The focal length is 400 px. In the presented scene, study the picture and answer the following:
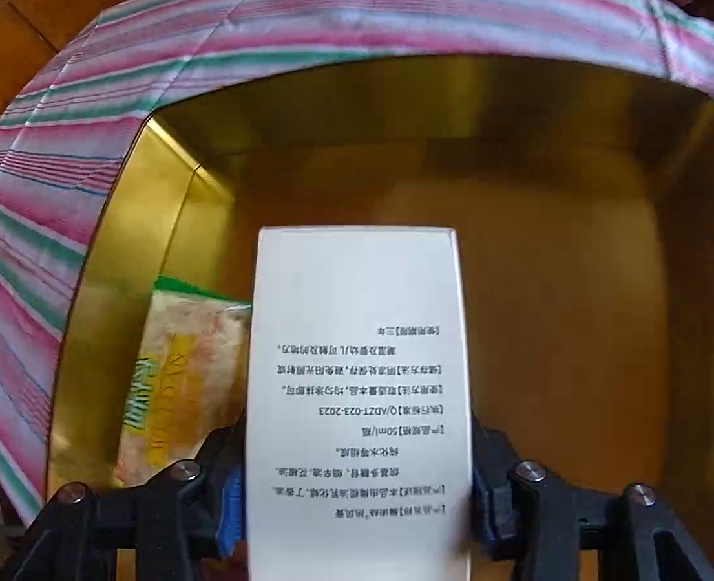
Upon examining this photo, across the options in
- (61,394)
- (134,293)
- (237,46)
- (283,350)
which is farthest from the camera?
(237,46)

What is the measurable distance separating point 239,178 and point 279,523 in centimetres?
17.4

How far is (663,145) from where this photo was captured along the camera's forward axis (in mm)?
132

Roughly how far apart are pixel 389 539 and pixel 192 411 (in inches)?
3.78

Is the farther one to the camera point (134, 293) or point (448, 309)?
point (134, 293)

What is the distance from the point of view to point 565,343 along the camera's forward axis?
0.139 metres

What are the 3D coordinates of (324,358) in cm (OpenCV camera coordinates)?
(-0.8, 1.7, 9.8)

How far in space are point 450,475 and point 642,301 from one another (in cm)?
11.4

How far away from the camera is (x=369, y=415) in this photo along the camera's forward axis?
3.62 inches

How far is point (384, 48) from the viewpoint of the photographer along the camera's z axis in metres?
0.211

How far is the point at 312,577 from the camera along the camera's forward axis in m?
0.076

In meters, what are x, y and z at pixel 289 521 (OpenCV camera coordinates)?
(-0.016, 0.054, 0.081)

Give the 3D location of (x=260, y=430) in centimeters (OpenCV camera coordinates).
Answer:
(-2.4, 3.4, 9.1)

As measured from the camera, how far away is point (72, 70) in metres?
0.368

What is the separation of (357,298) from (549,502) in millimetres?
69

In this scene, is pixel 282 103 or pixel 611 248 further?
pixel 282 103

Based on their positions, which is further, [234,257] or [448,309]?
[234,257]

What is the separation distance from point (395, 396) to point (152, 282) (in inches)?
6.09

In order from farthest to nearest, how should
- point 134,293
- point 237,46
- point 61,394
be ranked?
1. point 237,46
2. point 134,293
3. point 61,394

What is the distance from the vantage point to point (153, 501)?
2.67 inches

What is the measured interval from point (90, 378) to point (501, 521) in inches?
6.91

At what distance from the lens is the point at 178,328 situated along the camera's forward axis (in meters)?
0.157

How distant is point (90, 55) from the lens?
0.360 meters
